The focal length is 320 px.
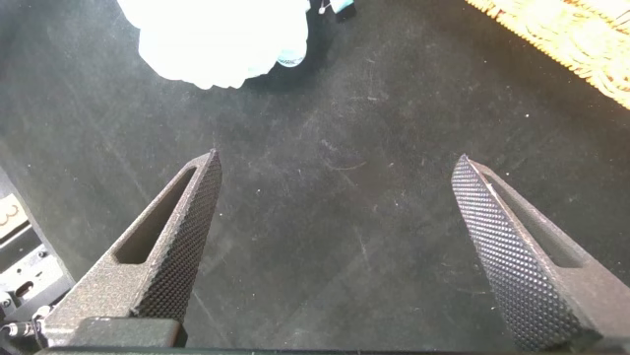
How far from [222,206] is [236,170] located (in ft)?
0.119

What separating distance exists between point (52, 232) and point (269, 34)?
358mm

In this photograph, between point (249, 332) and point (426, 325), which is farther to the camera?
point (249, 332)

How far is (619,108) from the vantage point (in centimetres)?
19.4

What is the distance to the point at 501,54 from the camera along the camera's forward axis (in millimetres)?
217

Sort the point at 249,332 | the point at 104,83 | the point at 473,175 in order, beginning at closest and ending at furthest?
the point at 473,175 < the point at 249,332 < the point at 104,83

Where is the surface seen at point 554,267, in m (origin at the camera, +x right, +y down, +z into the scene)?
(0.061, 0.022, 0.080)

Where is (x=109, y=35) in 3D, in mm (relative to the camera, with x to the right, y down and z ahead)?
(-223, -159, 348)

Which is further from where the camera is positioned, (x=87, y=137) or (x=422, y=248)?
(x=87, y=137)

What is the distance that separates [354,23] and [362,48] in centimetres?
2.2

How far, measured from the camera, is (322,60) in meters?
0.262

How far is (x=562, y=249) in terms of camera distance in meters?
0.086

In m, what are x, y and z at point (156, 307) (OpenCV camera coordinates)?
(-0.039, 0.031, 0.079)

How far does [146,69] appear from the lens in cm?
32.8

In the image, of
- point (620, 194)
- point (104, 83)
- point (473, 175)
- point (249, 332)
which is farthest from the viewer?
point (104, 83)

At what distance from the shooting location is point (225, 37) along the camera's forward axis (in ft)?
0.712

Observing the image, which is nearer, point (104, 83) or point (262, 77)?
point (262, 77)

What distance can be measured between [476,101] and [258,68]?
158mm

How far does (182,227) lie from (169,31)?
0.181 metres

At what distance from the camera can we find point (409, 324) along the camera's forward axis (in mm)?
234

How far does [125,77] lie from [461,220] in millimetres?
353

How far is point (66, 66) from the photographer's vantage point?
370mm

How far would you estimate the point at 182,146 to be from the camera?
0.311 m
